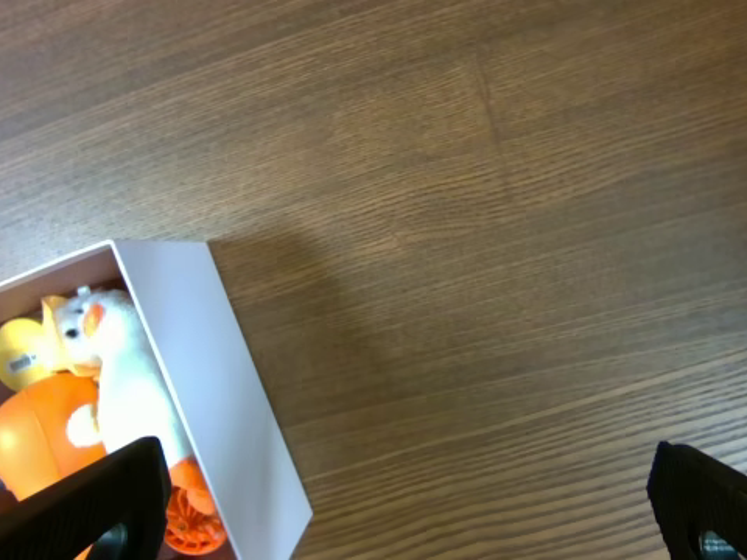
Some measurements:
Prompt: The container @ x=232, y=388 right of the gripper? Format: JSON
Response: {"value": false}

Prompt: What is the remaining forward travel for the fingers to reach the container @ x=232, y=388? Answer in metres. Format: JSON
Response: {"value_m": 0.164}

